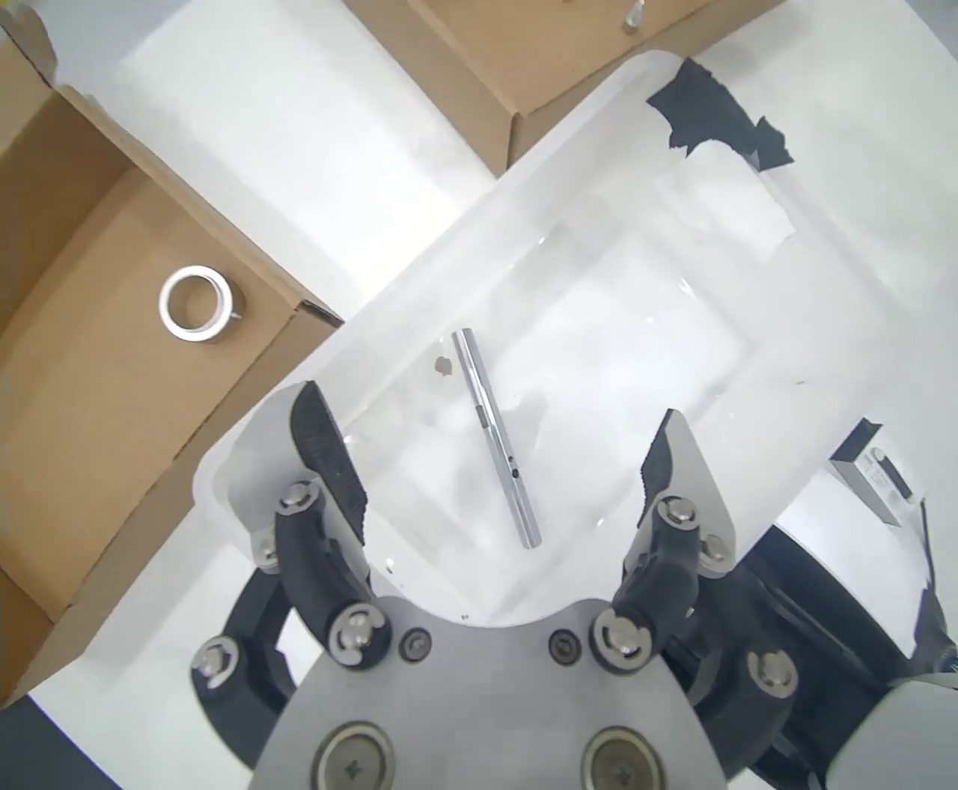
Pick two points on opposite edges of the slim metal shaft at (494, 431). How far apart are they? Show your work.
Physical size ~ 15.6 cm
Opposite edges: (460, 330), (534, 548)
Size in pixels = sqrt((534 - 460)**2 + (548 - 330)**2) = 230 px
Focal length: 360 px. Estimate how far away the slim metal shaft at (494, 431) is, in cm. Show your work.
Distance from the camera = focal length * physical size / size in pixels = 360 * 15.6 / 230 = 24.4 cm
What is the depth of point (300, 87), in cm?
25.0
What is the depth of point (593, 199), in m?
0.254
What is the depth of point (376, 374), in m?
0.233
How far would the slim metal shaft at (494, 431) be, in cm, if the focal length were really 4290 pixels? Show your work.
Distance from the camera = focal length * physical size / size in pixels = 4290 * 15.6 / 230 = 291.0 cm
